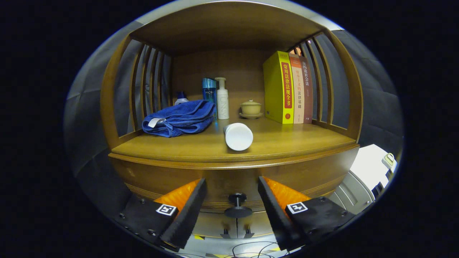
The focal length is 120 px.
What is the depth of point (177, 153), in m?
0.161
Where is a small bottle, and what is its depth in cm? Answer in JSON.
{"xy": [222, 92], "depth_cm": 41.5}
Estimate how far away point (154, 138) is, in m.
0.234
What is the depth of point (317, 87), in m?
0.267
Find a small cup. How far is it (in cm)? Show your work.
Position in the image: (238, 133)
Opposite edges: (225, 139), (252, 134)
Size in the image = sqrt((252 - 225)^2 + (139 - 134)^2) = 27 px
Physical size: about 3.7 cm
Distance = focal length * physical size / size in the image = 120 * 3.7 / 27 = 16.4 cm
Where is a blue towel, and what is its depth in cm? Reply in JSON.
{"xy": [188, 116], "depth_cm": 24.8}
